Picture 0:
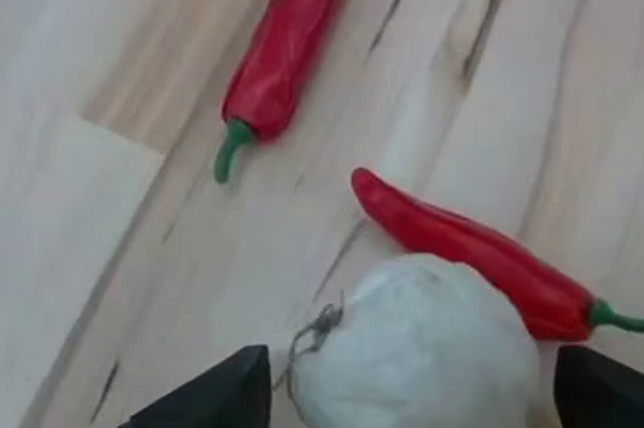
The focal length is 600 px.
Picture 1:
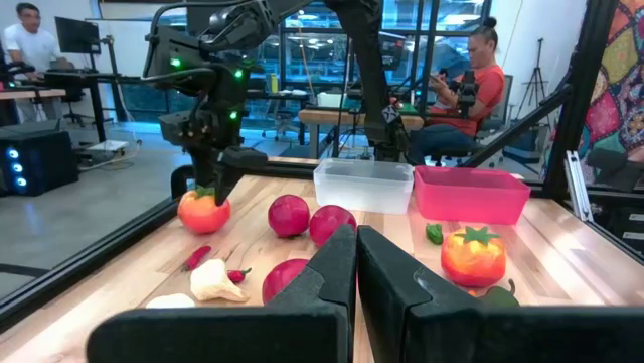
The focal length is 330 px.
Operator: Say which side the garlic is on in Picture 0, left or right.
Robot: right
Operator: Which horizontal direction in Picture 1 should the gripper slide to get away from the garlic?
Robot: right
